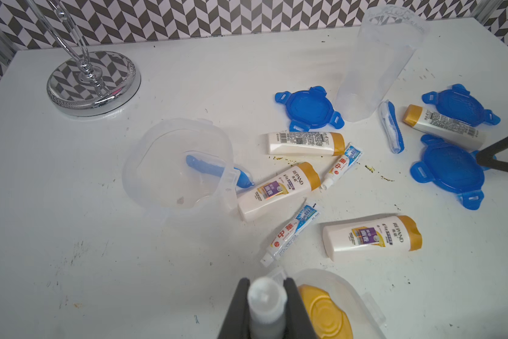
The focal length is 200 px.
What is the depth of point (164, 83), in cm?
40.5
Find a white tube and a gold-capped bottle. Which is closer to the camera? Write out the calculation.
White tube: at (267, 306), depth ≈ 6.9 cm
Gold-capped bottle: at (324, 316), depth ≈ 12.6 cm
Compare the depths: 6.9 < 12.6
Answer: white tube
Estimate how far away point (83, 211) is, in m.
0.279
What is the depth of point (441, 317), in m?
0.233
